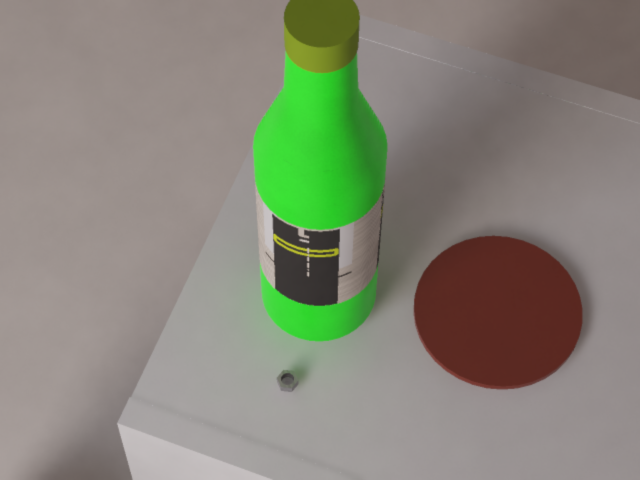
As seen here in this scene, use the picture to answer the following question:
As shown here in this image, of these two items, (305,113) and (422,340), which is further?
(422,340)

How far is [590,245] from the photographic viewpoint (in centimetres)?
82.5

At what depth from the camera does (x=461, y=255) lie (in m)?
0.817

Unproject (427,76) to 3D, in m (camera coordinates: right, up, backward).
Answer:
(0.061, 0.093, -0.879)

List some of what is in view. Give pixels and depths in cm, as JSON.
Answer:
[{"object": "coaster", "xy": [497, 312], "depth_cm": 80.1}]

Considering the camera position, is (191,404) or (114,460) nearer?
(191,404)

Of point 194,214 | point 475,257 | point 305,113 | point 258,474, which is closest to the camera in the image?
point 305,113

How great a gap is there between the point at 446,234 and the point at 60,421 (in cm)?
38.1

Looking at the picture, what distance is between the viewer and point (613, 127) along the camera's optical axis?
2.829 ft

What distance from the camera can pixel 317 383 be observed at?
785 mm

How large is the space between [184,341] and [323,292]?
8.9 centimetres

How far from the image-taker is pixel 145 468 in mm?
817

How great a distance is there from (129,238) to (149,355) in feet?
0.323

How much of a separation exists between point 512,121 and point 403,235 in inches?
3.80

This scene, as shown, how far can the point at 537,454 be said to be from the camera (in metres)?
0.766

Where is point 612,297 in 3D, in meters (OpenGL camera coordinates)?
(0.153, -0.030, -0.810)

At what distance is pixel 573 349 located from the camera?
0.791 meters

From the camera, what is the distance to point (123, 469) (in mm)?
1068
